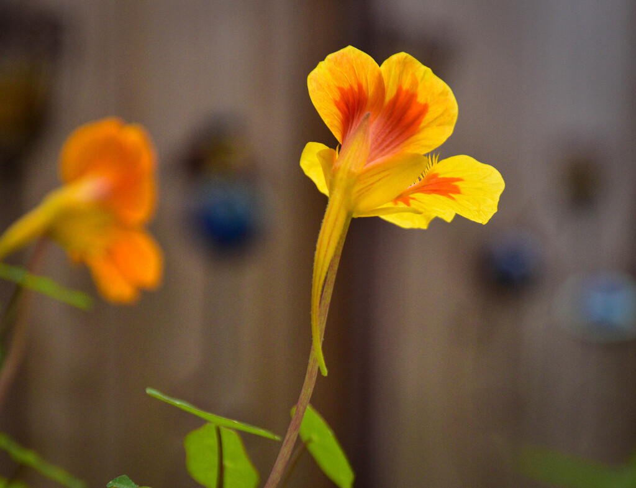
**Question:** Camera-to-point at (377, 197) range?
a: 10.7 centimeters
b: 16.9 centimeters
**Answer:** b

**Question:** Tell me the depth offset from the nasturtium flower at (387, 155) to the background flower petal at (114, 165).
a: 12.4 centimeters
b: 5.7 centimeters
**Answer:** b

**Question:** Depth ordering question: the green leaf at (212, 416) in front of the point at (90, 197) relative to the camera?
a: No
b: Yes
**Answer:** b

**Question:** depth from camera for the yellow petal at (451, 193)
a: 8.8 centimeters
b: 26.0 centimeters
c: 18.1 centimeters
d: 12.6 centimeters
**Answer:** c

**Question:** need distance the background flower petal at (114, 165) to the point at (353, 201)
a: 4.6 centimeters
b: 10.0 centimeters
**Answer:** b

